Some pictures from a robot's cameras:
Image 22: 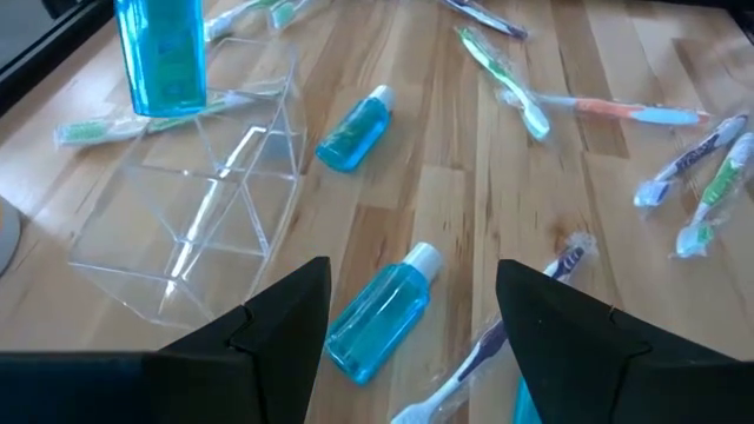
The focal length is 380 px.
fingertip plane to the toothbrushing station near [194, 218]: 0.167 m
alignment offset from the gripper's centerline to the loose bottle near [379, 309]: 0.010 m to the left, then 0.075 m down
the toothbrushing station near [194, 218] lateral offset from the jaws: 0.147 m to the left
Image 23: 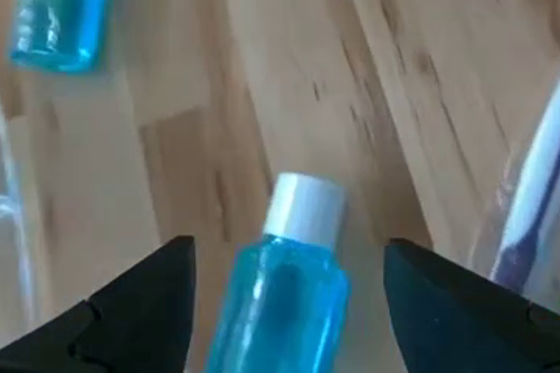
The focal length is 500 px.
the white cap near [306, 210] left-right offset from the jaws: 0.009 m to the right
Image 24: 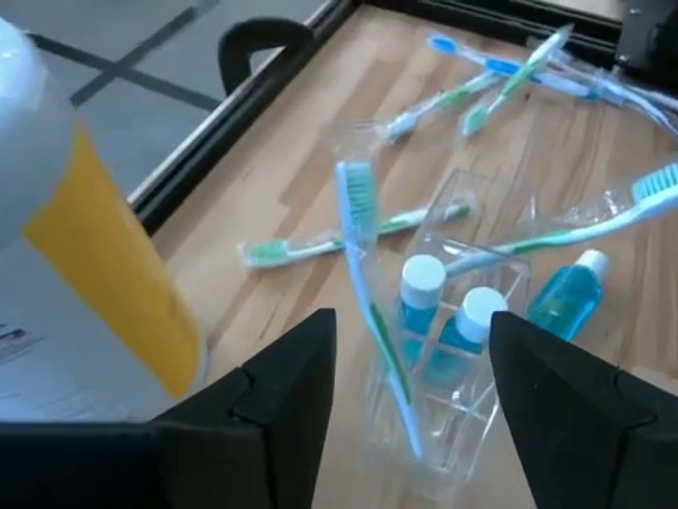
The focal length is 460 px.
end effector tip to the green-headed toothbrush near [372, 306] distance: 0.113 m
